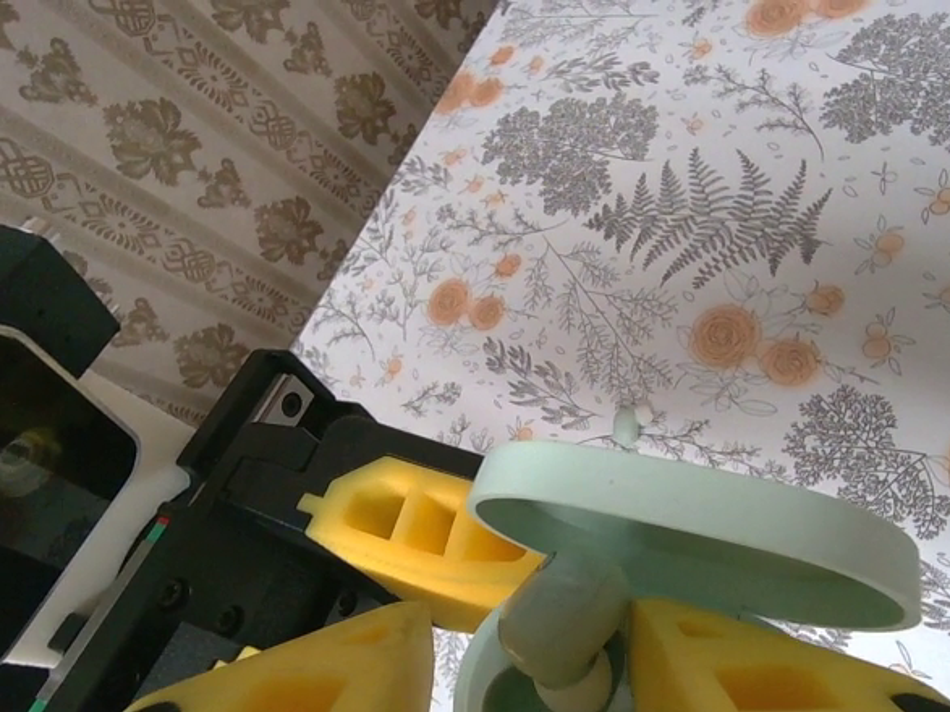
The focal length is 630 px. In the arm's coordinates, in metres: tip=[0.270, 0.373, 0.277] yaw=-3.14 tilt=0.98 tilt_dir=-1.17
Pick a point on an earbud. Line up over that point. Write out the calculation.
Earbud: at (559, 622)
Where the gripper would land: (530, 628)
Gap right in the image ≈ 0.008 m
Gap up in the image ≈ 0.000 m
Image right, in the arm's axes = (cos(yaw), sin(yaw)) = (cos(-3.14), sin(-3.14)) = (-1.000, -0.002)
Image up, in the arm's axes = (-sin(yaw), cos(yaw)) = (0.002, -1.000)
Move = gap right × image right + gap up × image up = 0.008 × (-1.000, -0.002) + 0.000 × (0.002, -1.000) = (-0.008, 0.000) m
Target = tip + move = (0.270, 0.373) + (-0.008, 0.000) = (0.262, 0.373) m
Distance to move = √((-0.008)² + 0.000²) = 0.008 m
Lined up to begin with (within 0.02 m)? 0.008 < 0.02, so yes
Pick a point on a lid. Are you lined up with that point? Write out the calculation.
Lid: at (800, 578)
Where the gripper would land: (530, 628)
Gap right in the image ≈ 0.036 m
Gap up in the image ≈ 0.006 m
Image right, in the arm's axes = (cos(yaw), sin(yaw)) = (cos(-3.14), sin(-3.14)) = (-1.000, -0.002)
Image up, in the arm's axes = (-sin(yaw), cos(yaw)) = (0.002, -1.000)
Move = gap right × image right + gap up × image up = 0.036 × (-1.000, -0.002) + 0.006 × (0.002, -1.000) = (-0.036, -0.006) m
Target = tip + move = (0.270, 0.373) + (-0.036, -0.006) = (0.234, 0.367) m
Distance to move = √((-0.036)² + (-0.006)²) = 0.036 m
Lined up (within 0.02 m)? 0.036 ≥ 0.02, so no
